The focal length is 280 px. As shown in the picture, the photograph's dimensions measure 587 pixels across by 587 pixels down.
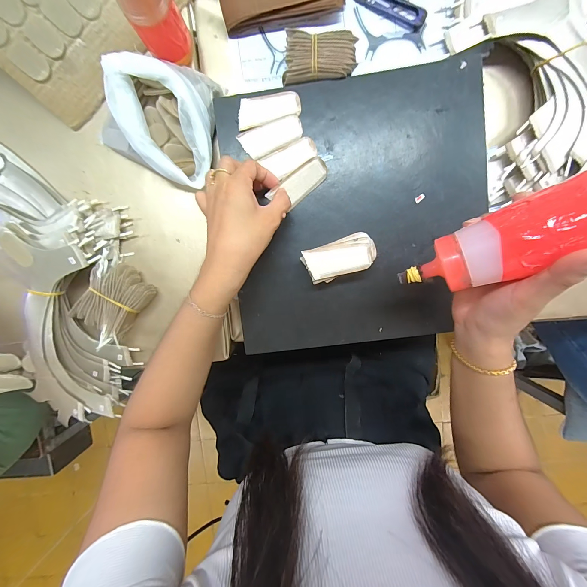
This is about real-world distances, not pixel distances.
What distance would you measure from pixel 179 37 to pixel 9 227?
28.2 cm

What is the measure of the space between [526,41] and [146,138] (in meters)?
0.417

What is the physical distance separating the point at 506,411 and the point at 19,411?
81.8 centimetres

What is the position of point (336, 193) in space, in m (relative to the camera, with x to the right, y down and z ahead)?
(0.050, -0.117, 0.324)

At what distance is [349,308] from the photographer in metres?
0.335

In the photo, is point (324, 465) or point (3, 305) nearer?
point (324, 465)

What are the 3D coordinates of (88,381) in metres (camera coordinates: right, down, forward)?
(-0.250, 0.107, 0.339)

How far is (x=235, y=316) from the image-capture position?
0.367m

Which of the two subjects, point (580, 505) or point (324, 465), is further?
point (580, 505)

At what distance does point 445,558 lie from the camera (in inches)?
6.74

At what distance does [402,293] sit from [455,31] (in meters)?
0.297

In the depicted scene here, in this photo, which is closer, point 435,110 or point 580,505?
point 435,110

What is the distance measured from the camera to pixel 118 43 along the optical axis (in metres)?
0.322

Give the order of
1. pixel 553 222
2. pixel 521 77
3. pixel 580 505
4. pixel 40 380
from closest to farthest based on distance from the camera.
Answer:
pixel 553 222, pixel 521 77, pixel 40 380, pixel 580 505

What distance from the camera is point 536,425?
110.9 cm

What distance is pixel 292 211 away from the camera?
328mm

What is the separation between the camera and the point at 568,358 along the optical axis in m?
0.532

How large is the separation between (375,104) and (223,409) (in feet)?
1.594

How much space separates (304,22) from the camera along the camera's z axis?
0.326 m

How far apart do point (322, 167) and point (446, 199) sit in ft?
0.481

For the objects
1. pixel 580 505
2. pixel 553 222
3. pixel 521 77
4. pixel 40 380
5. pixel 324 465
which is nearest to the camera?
pixel 553 222

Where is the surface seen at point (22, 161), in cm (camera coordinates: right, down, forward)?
(-33.7, -16.4, 34.4)

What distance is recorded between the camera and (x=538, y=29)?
0.285 meters
